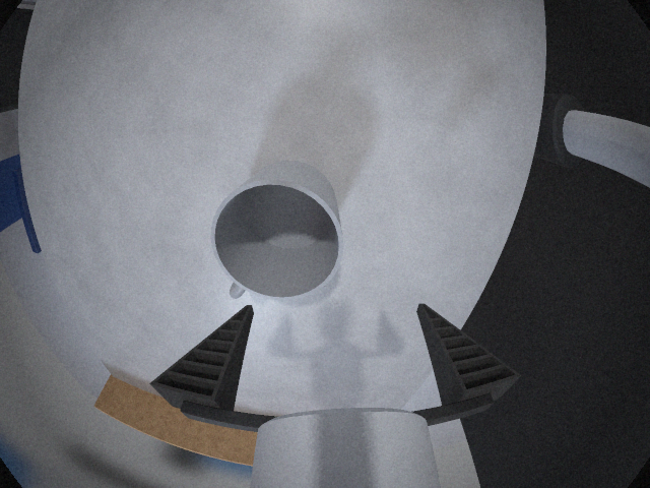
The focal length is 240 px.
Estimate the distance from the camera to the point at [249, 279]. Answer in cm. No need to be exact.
17cm
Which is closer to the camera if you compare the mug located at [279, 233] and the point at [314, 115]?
the point at [314, 115]
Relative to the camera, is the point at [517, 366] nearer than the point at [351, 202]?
nope
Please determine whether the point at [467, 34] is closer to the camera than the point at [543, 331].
yep
